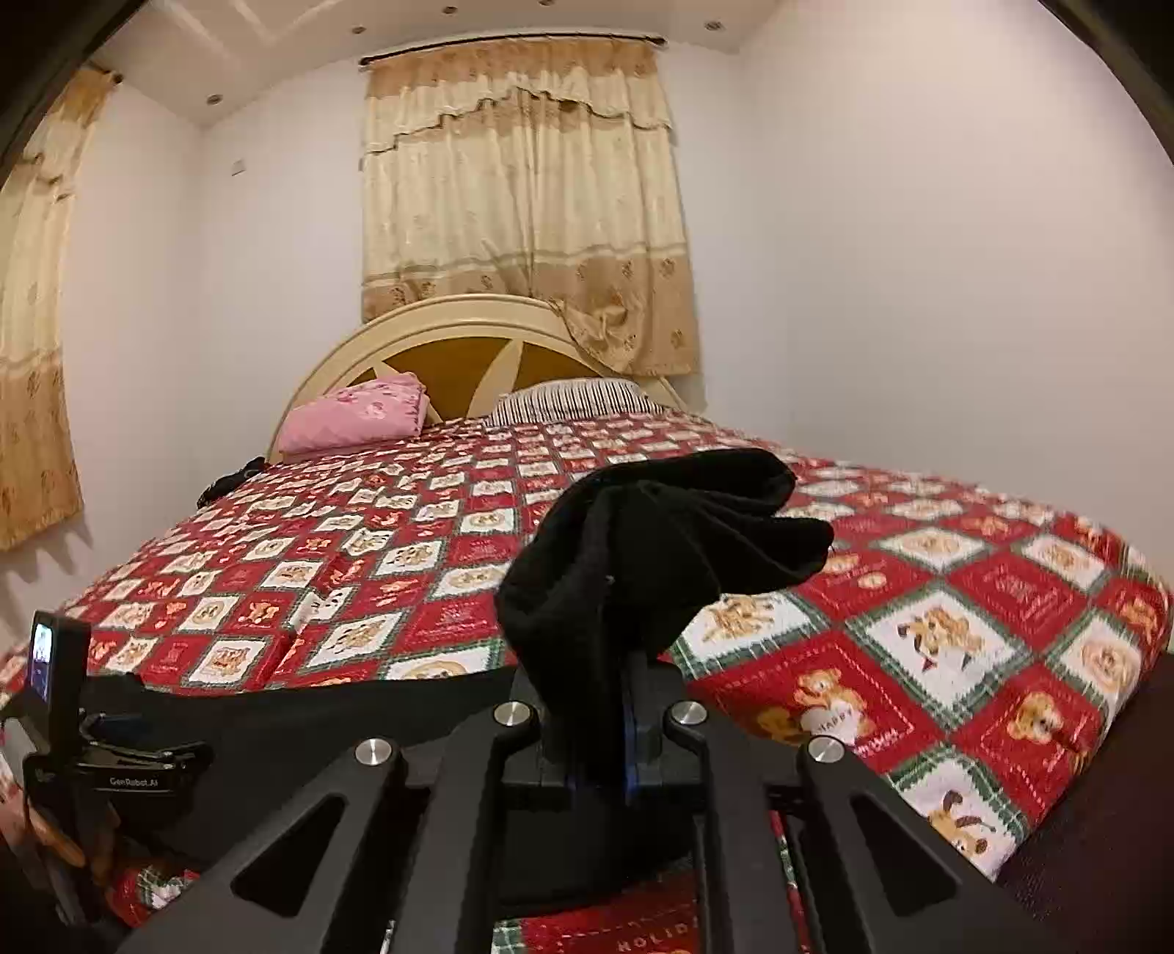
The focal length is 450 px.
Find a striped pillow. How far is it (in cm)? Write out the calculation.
Pixel: (572, 398)
Endpoints: (495, 407), (644, 392)
Apparent size = √((644 − 495)² + (407 − 392)²) = 150 px
Physical size ≈ 56.3 cm
Distance = focal length × physical size ÷ apparent size = 450 × 56.3 ÷ 150 = 168.9 cm
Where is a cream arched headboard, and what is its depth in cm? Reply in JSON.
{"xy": [475, 349], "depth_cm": 181.0}
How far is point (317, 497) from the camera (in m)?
0.90
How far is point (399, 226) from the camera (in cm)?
160.5
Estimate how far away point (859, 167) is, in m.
1.13
